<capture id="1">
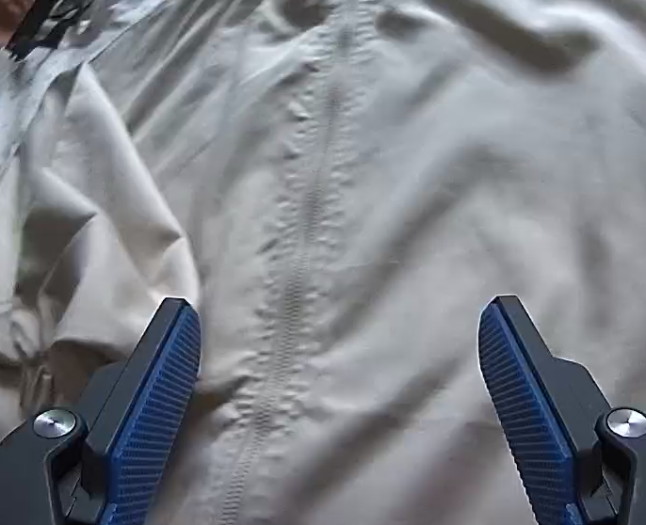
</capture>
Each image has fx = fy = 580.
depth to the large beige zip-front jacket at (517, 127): 9.4 inches.
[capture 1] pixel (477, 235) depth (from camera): 8.8 inches.
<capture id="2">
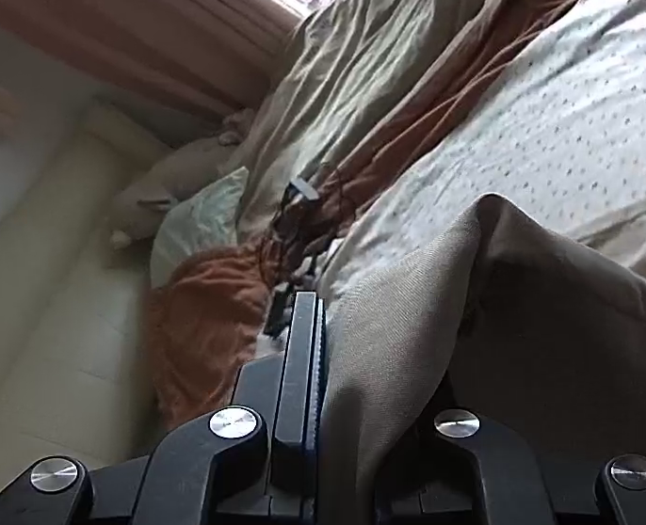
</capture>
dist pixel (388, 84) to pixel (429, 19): 5.7 inches.
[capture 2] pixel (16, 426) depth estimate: 47.8 inches.
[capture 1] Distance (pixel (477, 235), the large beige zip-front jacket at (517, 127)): 2.1 inches.
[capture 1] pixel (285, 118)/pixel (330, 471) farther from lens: Pixel (285, 118).
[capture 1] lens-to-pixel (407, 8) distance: 12.0 inches.
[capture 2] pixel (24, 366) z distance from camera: 52.4 inches.
